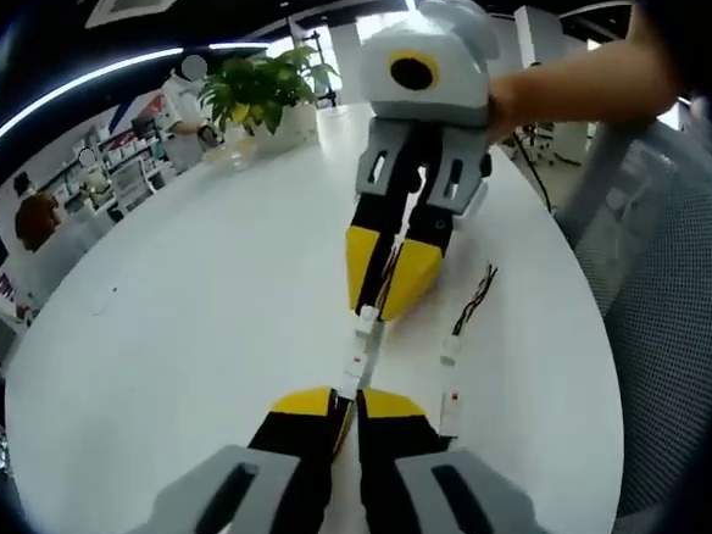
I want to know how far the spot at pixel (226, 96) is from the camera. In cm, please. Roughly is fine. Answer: 50 cm
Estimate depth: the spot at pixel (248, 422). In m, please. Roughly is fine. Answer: 0.13 m
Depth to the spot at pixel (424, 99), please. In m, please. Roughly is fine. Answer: 0.12 m
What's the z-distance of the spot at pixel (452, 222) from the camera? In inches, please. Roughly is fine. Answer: 5 in
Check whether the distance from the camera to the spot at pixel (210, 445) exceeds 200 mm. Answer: No
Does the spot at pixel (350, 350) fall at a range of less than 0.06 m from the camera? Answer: No
